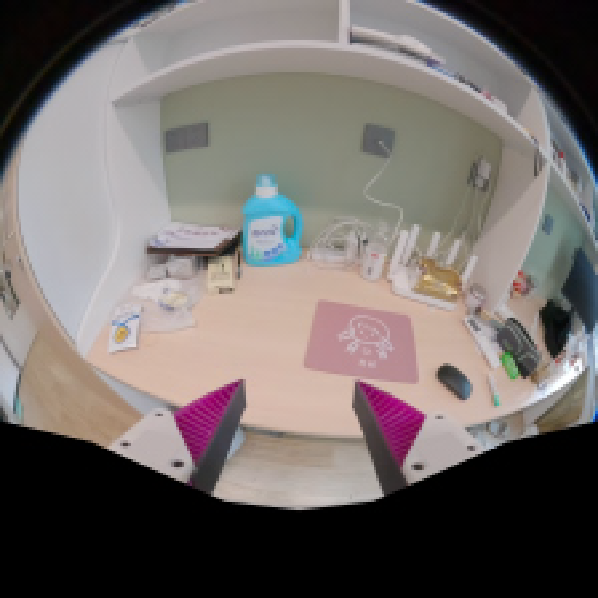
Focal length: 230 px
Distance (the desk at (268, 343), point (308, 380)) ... 0.126 meters
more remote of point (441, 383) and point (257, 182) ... point (257, 182)
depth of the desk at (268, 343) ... 0.514 meters
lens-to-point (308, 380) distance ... 0.450 meters
